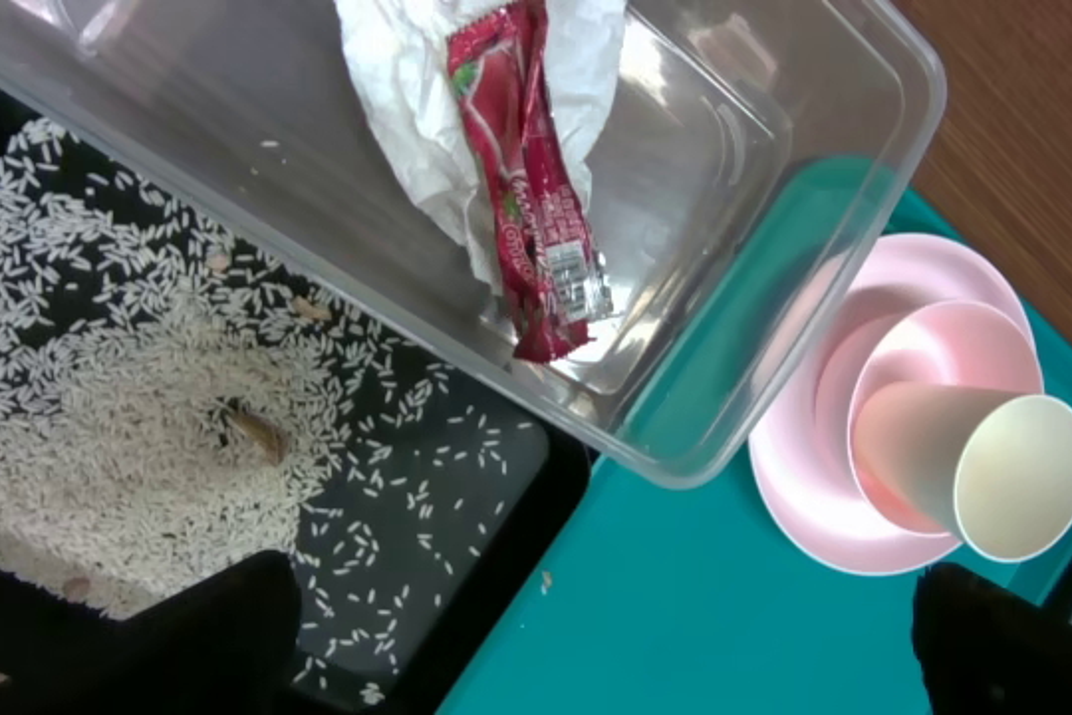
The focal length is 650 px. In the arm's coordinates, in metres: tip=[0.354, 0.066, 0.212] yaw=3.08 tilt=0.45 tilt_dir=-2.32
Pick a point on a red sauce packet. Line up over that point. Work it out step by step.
Red sauce packet: at (503, 30)
Where the gripper would land: (474, 378)
Error right in the image ≈ 0.008 m
Error up in the image ≈ 0.140 m
Image right, in the arm's axes = (cos(yaw), sin(yaw)) = (cos(3.08), sin(3.08)) = (-0.998, 0.062)
Image up, in the arm's axes = (-sin(yaw), cos(yaw)) = (-0.062, -0.998)
Move = error right × image right + error up × image up = 0.008 × (-0.998, 0.062) + 0.140 × (-0.062, -0.998) = (-0.017, -0.139) m
Target = tip + move = (0.354, 0.066) + (-0.017, -0.139) = (0.337, -0.073) m
Length of the move = √((-0.017)² + (-0.139)²) = 0.140 m
Lined up before the move (within 0.02 m)? 0.140 ≥ 0.02, so no
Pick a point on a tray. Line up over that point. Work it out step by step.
Tray: at (693, 618)
Where the gripper would land: (474, 378)
Error right in the image ≈ 0.115 m
Error up in the image ≈ -0.135 m
Image right, in the arm's axes = (cos(yaw), sin(yaw)) = (cos(3.08), sin(3.08)) = (-0.998, 0.062)
Image up, in the arm's axes = (-sin(yaw), cos(yaw)) = (-0.062, -0.998)
Move = error right × image right + error up × image up = 0.115 × (-0.998, 0.062) + (-0.135) × (-0.062, -0.998) = (-0.106, 0.142) m
Target = tip + move = (0.354, 0.066) + (-0.106, 0.142) = (0.248, 0.208) m
Length of the move = √((-0.106)² + 0.142²) = 0.177 m
Lined up before the move (within 0.02 m)? 0.177 ≥ 0.02, so no
